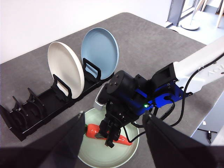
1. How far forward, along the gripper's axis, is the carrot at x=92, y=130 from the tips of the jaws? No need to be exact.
29 centimeters
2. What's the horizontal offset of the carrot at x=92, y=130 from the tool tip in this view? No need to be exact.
Left: 7 centimeters
